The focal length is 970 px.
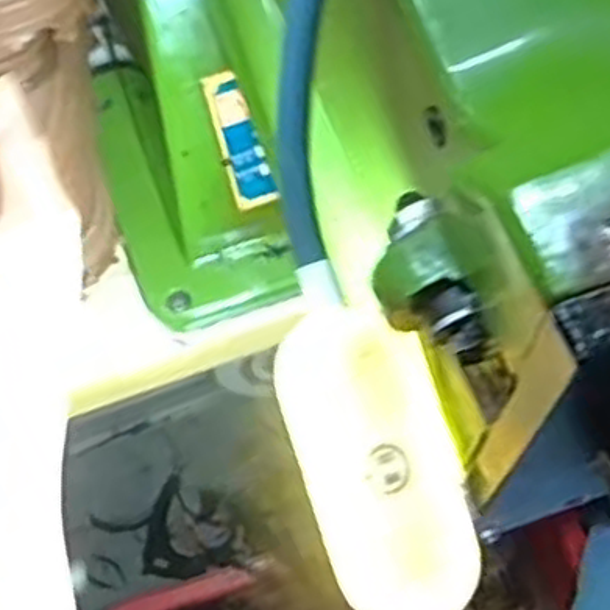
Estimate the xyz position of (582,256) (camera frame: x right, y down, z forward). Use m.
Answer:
(0.045, -0.008, 0.162)

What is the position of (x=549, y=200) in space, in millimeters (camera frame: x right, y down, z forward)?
(41, -17, 167)

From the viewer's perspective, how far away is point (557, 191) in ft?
0.552

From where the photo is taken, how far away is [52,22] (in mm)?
423

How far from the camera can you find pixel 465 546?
0.754ft

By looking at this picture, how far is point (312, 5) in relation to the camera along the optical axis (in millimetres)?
216

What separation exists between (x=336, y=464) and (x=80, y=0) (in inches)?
11.29

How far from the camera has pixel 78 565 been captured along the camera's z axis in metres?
1.279

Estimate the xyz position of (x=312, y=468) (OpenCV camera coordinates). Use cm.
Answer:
(0.2, 3.9, 23.0)

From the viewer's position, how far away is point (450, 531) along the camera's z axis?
9.02 inches

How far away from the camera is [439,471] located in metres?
0.229

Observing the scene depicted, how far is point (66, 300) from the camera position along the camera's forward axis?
13.65 inches

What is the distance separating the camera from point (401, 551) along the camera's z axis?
0.746 ft
